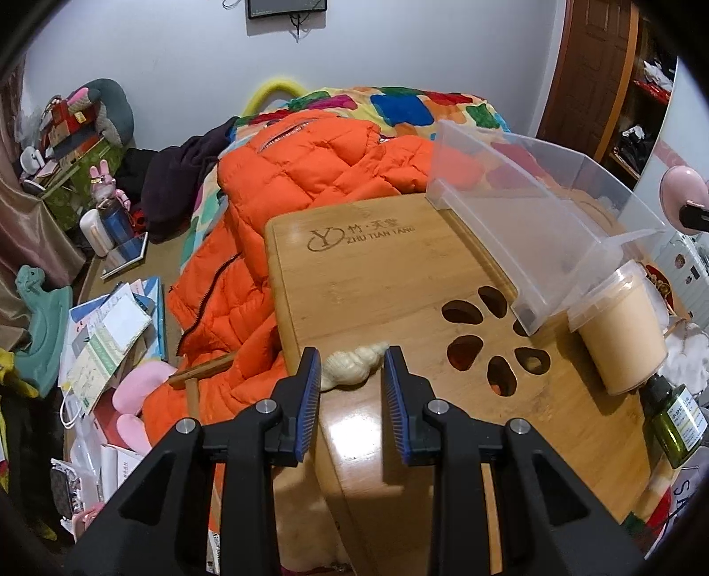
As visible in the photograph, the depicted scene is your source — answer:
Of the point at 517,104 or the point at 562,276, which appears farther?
the point at 517,104

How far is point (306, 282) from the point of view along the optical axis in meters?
0.173

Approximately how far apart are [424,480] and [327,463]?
1.76 inches

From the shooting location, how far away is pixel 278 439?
0.217 feet

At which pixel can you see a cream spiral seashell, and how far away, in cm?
(349, 367), 12.1 cm

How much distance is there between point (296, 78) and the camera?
118.5cm

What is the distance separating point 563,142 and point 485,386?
2.542 m

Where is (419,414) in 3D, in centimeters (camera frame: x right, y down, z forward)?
(2.0, 3.9, 7.5)

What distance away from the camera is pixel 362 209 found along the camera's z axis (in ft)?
0.753

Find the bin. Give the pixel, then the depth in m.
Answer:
[531, 195], 0.125 m

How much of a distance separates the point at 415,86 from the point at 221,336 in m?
1.848

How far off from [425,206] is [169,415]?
1.252ft

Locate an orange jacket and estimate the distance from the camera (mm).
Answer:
(309, 177), 287 mm

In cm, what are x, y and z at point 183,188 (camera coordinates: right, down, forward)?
(-45.5, -26.1, 58.7)

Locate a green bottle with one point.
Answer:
[675,420]

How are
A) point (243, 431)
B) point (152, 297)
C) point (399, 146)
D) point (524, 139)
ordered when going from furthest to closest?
point (152, 297) → point (399, 146) → point (524, 139) → point (243, 431)

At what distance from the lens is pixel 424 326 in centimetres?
15.3

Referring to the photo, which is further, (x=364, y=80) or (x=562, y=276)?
(x=364, y=80)

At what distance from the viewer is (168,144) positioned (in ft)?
3.872

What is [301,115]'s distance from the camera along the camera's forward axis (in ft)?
1.184

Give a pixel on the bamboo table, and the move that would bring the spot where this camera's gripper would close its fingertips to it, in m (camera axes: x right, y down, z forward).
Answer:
(377, 275), offset (0.015, -0.042, 0.048)

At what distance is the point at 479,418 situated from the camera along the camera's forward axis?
4.56 inches
